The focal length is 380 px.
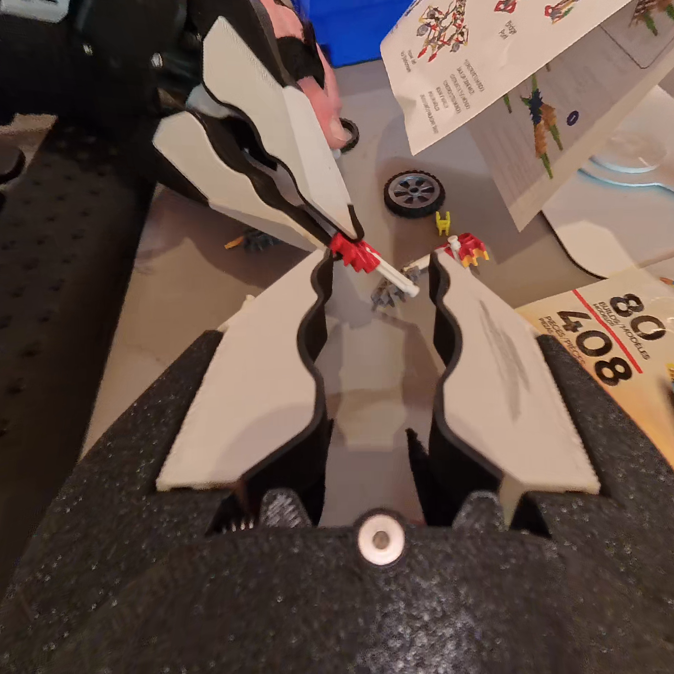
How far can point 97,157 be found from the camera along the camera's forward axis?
1.048 ft

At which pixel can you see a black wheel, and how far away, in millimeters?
(413, 193), 273 millimeters

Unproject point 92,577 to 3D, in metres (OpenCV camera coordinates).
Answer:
(-0.031, 0.031, 0.060)

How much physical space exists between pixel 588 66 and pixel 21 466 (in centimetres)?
32.7

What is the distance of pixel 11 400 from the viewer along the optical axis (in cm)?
22.5

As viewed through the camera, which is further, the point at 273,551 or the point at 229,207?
the point at 229,207

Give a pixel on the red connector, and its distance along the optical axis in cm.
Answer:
(353, 250), 15.8 cm

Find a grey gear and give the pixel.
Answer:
[388,299]

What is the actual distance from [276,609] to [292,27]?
0.761 feet

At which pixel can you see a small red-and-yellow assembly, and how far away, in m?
(470,250), 0.216 m

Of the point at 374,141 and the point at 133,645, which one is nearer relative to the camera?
the point at 133,645

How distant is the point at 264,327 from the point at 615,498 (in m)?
0.078

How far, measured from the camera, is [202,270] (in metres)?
0.276

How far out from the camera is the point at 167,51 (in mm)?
159

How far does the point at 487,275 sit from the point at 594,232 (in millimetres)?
82

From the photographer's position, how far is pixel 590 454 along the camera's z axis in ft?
0.211

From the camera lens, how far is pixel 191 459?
7.2cm

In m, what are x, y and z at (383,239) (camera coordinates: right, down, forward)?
(0.035, -0.072, 0.265)

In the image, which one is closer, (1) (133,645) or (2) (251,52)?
(1) (133,645)

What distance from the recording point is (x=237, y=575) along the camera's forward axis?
5.4cm

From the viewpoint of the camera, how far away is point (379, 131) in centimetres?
32.3

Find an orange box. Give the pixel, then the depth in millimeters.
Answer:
[670,381], 181 millimeters
